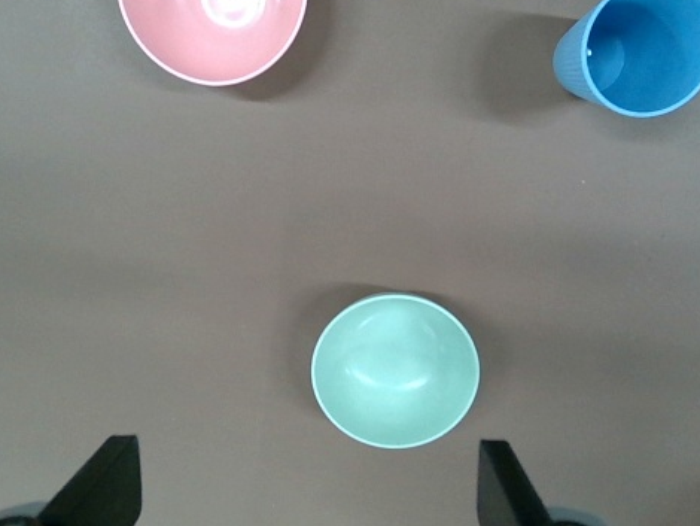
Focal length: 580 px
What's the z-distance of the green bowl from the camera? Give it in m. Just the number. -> 0.519
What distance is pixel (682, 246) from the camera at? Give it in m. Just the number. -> 0.482
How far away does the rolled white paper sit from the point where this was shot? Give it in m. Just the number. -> not in view
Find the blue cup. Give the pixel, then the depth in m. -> (639, 48), 0.417 m
